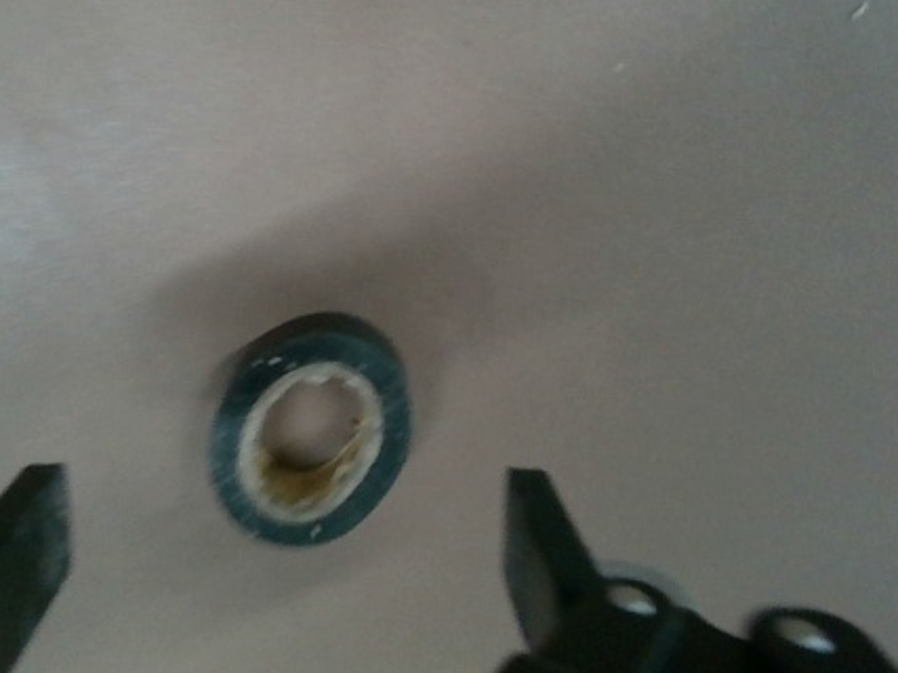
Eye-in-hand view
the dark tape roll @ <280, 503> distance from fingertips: 3.9 cm.
